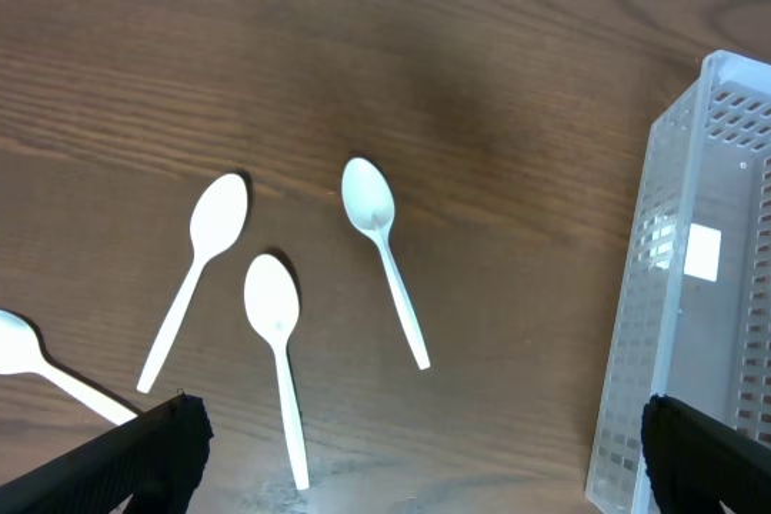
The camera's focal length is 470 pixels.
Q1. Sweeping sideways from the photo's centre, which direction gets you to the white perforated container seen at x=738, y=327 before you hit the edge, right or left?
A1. right

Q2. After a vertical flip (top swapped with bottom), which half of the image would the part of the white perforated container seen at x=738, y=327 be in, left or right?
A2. right

